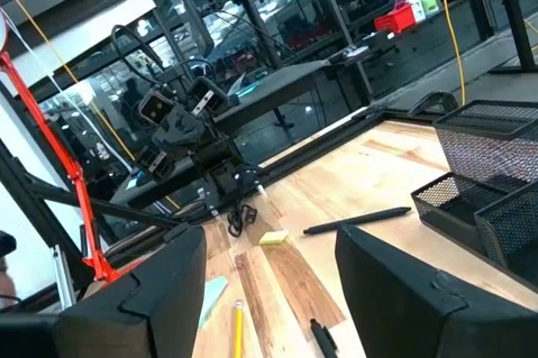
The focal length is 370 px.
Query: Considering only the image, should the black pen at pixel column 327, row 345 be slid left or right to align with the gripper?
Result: left
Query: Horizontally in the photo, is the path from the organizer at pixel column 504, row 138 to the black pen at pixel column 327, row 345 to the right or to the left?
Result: left
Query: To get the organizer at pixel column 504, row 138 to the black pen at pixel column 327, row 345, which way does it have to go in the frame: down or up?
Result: down
